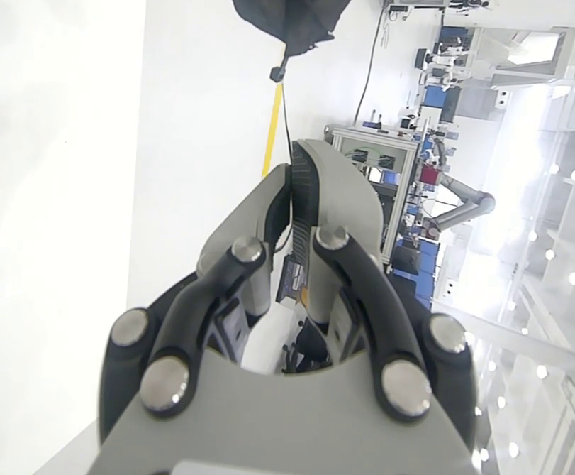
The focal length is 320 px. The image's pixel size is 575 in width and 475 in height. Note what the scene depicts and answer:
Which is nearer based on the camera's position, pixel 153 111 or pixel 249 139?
pixel 153 111

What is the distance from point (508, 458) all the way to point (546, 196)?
14.391ft

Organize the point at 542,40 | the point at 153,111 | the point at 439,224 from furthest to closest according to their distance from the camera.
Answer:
1. the point at 542,40
2. the point at 439,224
3. the point at 153,111

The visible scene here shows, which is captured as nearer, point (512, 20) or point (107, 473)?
point (107, 473)

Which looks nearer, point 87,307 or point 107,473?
point 107,473

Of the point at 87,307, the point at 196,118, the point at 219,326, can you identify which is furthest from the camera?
the point at 196,118

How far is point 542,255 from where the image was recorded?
5851mm

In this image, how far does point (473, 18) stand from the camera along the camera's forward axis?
4.260 meters

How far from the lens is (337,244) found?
0.091 metres

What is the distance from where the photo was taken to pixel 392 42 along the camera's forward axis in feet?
13.563

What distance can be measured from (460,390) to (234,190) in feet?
6.669

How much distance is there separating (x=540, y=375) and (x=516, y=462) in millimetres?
1399

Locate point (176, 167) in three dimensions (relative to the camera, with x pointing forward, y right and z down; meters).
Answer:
(1.505, -0.545, -0.353)

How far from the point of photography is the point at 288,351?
14.359 ft

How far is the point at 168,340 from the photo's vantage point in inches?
2.86

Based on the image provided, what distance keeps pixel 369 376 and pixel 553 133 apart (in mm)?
7043

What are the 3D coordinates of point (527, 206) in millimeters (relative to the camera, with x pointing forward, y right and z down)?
(5703, 4334, -603)

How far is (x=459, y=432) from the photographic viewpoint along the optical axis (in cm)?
6.7

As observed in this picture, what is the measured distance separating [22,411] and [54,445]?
108 mm

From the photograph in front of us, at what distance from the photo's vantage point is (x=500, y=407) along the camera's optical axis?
643.3cm

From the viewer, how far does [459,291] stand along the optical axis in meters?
6.487

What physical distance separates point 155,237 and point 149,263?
5.12 inches

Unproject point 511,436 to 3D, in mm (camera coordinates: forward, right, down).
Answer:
(6267, 3755, 3154)
